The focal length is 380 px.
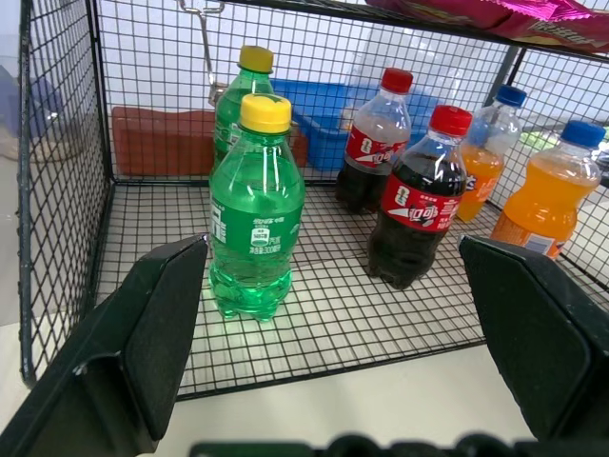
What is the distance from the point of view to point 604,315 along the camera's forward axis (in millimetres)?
63

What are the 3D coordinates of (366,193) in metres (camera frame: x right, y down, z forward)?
(0.070, -0.040, 0.417)

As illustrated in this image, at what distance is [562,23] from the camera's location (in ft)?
0.654

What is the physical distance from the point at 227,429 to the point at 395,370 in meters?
0.123

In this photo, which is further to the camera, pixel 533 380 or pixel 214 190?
pixel 214 190

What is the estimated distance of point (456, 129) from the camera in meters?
0.278

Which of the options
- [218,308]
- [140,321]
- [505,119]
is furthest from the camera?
[505,119]

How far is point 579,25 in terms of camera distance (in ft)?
0.661

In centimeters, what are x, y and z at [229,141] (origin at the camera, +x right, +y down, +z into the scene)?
(-6.8, -8.2, 34.9)

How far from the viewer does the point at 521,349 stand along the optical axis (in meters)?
0.075

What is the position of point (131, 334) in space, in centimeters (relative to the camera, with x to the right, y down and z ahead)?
(-2.8, 1.7, 6.0)

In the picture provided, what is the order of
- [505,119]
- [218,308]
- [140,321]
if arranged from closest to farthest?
[140,321], [218,308], [505,119]

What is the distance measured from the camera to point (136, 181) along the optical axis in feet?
1.365

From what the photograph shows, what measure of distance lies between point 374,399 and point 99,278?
0.725 feet

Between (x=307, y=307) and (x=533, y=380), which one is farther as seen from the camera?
(x=307, y=307)

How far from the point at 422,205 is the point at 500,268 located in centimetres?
21.6

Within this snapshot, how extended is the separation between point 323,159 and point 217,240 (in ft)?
0.906

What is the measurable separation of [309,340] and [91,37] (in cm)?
31.8

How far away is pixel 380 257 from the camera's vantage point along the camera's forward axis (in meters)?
0.328

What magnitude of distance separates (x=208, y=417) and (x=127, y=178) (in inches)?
11.73

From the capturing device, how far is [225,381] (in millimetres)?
238

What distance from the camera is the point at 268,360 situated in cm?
25.7

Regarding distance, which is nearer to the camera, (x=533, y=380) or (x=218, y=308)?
(x=533, y=380)
